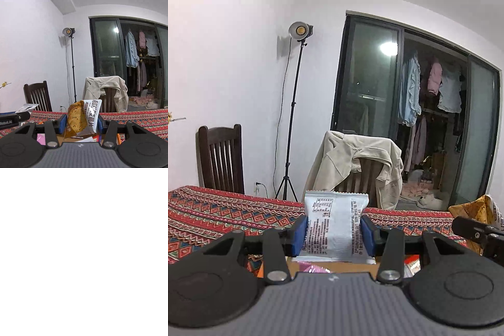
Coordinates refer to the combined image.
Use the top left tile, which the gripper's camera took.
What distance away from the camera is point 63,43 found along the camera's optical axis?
1.81 m

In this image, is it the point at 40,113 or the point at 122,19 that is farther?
the point at 122,19

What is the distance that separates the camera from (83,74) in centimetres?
184.9

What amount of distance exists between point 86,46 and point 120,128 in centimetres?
191.1

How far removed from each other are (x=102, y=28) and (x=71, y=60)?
102.4 cm

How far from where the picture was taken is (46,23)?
121.5 centimetres

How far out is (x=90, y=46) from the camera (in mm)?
1816

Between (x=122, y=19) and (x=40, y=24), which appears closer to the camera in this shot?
(x=40, y=24)

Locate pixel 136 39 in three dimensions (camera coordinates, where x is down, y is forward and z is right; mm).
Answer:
(-1302, 2202, 1486)

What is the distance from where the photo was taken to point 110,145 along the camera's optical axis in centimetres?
5.1

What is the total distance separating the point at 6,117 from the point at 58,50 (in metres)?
1.69

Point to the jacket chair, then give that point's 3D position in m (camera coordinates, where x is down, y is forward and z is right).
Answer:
[106, 89], at (0.062, 1.140, 0.277)

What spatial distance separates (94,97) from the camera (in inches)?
44.31

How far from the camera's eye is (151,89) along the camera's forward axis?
3082 millimetres

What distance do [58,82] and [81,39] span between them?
0.99m

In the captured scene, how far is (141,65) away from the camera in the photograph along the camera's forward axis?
2736 mm

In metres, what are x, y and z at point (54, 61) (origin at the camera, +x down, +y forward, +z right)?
(-0.361, 1.471, -0.472)

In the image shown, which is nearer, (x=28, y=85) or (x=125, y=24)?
(x=28, y=85)

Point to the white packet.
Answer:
[27, 108]
